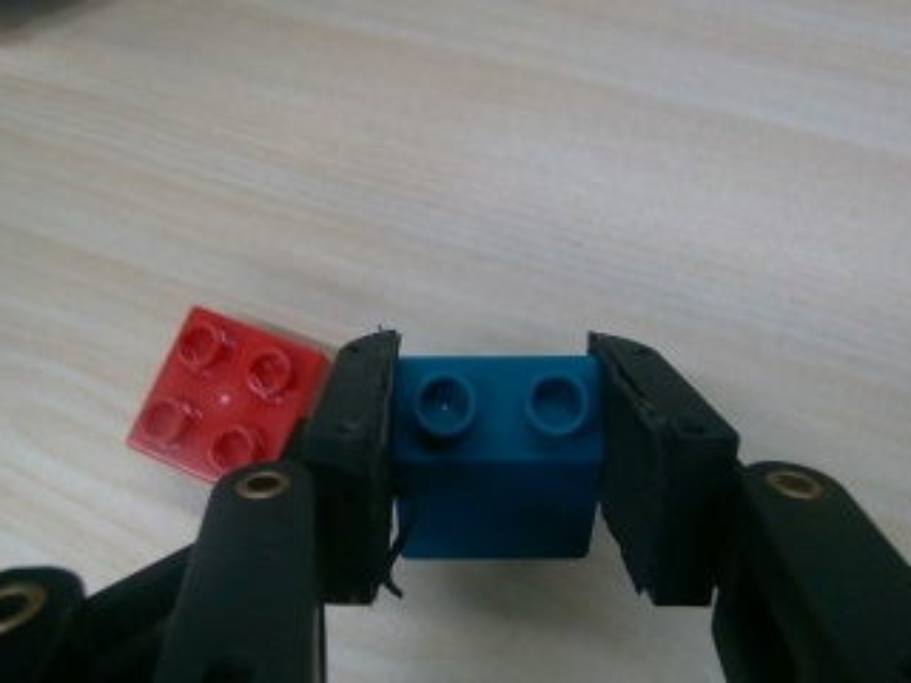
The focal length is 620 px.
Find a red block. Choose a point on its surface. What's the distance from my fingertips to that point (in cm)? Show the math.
Where the fingertips would meet: at (488, 377), depth ≈ 11.2 cm
Red block: at (243, 377), depth ≈ 12.4 cm
Forward = object depth - fingertip depth = 12.4 - 11.2 = 1.2 cm
Right of the fingertips ≈ -4.8 cm
Down from the fingertips ≈ 0.1 cm
Distance = √(forward² + right² + down²) = √(1.2² + (-4.8)² + 0.1²) = 4.9 cm
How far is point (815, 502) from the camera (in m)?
0.066
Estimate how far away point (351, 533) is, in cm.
7.4
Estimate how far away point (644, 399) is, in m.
0.080
